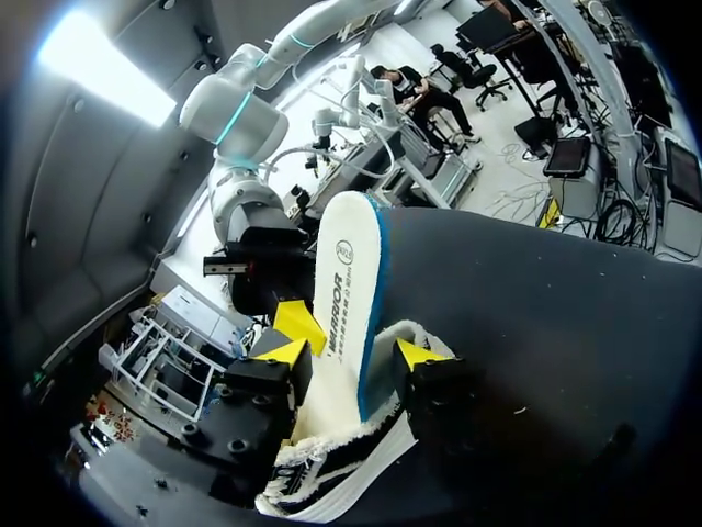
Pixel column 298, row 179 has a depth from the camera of 4136 mm.
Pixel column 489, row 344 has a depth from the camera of 143 mm.
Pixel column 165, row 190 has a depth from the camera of 3111 mm.
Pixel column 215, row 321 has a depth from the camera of 3755 mm.
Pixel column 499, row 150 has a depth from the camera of 1573 mm.
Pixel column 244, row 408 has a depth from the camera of 60 mm.
